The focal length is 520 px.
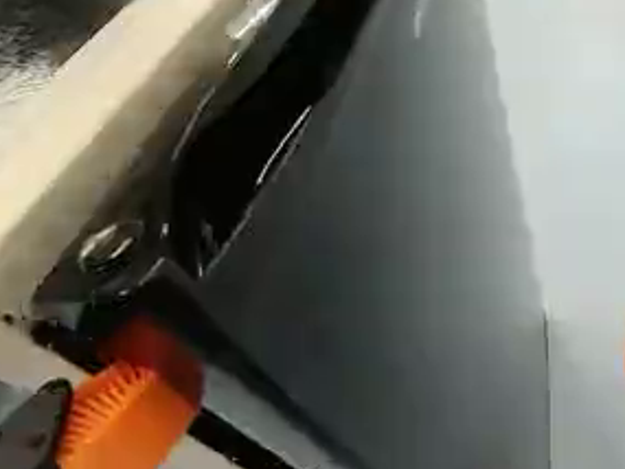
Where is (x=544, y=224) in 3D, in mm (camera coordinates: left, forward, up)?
(-472, 1001, 18)

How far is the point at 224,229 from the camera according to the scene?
16.0 centimetres

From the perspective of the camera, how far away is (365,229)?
24.1cm

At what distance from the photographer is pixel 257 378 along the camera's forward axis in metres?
0.174

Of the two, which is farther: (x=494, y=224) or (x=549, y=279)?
(x=549, y=279)

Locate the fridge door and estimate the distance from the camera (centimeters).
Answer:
(422, 202), 30.7 centimeters

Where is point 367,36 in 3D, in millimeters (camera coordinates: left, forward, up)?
(-25, 237, 92)

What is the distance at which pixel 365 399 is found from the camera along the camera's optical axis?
0.241 metres

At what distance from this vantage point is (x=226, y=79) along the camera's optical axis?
0.601 ft

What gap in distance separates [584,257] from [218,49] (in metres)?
0.906

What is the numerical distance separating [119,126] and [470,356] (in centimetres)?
31.9

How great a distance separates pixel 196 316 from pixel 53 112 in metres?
0.090

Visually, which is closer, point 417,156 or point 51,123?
point 51,123

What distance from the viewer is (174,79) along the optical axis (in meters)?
0.191

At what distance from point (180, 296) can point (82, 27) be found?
0.167 meters

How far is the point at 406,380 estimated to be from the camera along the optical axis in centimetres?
28.4

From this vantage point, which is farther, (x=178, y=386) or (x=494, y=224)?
(x=494, y=224)

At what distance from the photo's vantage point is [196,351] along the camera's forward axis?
0.517ft
